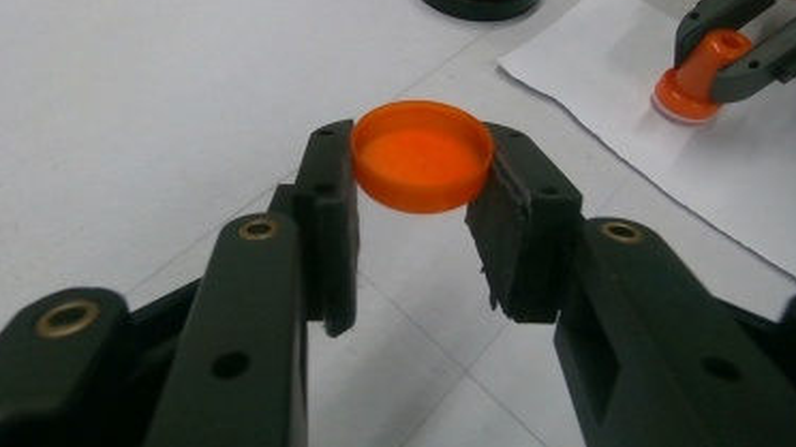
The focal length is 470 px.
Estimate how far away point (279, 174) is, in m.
0.17
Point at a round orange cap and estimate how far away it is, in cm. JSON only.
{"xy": [422, 148], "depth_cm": 10.3}
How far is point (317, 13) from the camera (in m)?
0.23
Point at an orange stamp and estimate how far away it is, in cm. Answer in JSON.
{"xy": [700, 78], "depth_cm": 18.0}
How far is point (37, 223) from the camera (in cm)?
15.9
